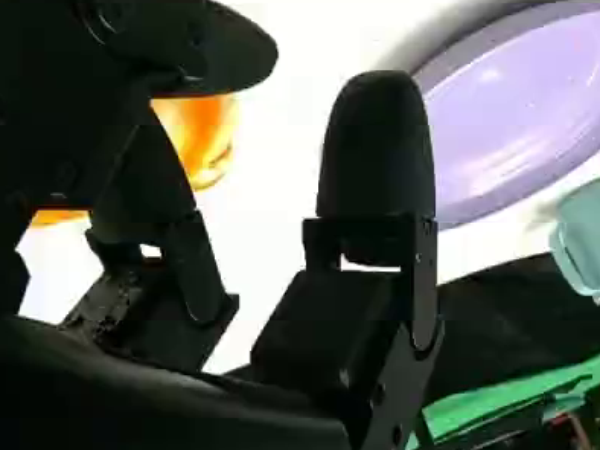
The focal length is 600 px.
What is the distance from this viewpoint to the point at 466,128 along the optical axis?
1.153 ft

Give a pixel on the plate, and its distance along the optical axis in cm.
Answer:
(561, 89), 34.3 cm

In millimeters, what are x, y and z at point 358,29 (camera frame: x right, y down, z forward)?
(24, -78, 246)

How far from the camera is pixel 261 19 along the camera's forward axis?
0.23m

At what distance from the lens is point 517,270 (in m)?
0.99

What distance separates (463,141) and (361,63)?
12.5 cm

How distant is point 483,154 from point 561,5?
14.1cm

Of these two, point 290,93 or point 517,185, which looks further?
point 517,185

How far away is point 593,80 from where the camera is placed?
1.112 ft

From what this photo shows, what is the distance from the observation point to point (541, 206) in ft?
1.68

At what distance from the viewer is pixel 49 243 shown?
29.5 cm

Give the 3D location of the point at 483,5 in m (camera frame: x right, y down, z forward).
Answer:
(0.079, -0.094, 0.258)

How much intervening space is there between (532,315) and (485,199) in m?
0.64

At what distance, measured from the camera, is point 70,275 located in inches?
12.74

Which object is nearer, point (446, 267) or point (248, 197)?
point (248, 197)

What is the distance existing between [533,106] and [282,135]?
163mm

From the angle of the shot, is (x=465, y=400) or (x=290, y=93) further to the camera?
(x=465, y=400)

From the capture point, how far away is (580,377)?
1.09 metres
